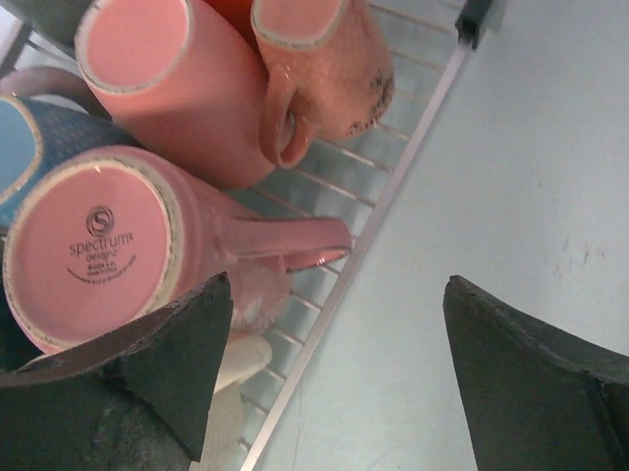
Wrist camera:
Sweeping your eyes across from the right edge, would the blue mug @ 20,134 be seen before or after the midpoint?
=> after
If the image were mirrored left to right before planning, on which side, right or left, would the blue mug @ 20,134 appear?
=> right
